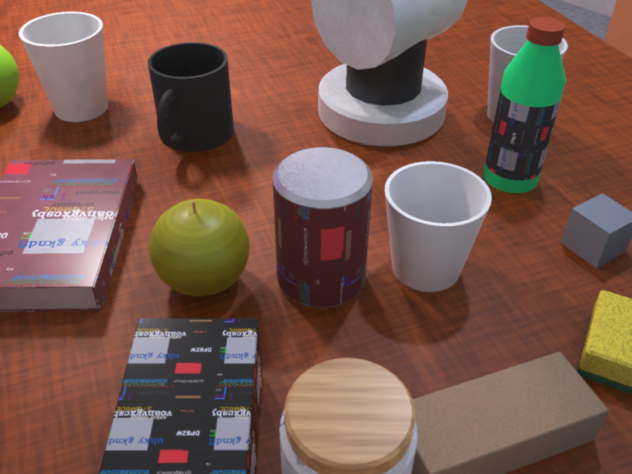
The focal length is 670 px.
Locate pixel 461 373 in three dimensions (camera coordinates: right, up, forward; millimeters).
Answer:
(107, -100, 495)

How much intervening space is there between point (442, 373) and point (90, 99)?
48.9 cm

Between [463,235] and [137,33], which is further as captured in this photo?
[137,33]

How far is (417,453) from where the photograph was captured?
1.342 feet

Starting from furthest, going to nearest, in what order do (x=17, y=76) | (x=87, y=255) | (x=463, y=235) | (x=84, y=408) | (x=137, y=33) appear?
(x=137, y=33), (x=17, y=76), (x=87, y=255), (x=463, y=235), (x=84, y=408)

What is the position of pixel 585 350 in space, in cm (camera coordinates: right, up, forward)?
(19.2, -8.1, 47.9)

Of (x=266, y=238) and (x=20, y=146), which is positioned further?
(x=20, y=146)

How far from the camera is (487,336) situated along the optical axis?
522 mm

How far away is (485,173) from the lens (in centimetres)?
67.4

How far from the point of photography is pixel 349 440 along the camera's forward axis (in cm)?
34.6

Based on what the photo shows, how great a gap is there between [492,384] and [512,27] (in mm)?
446

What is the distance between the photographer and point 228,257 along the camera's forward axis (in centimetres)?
51.5

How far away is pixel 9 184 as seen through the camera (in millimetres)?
619

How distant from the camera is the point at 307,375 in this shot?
1.237ft

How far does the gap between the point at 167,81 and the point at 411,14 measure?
0.243m

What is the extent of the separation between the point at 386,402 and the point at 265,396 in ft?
0.457

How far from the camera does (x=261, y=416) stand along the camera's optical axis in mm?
467
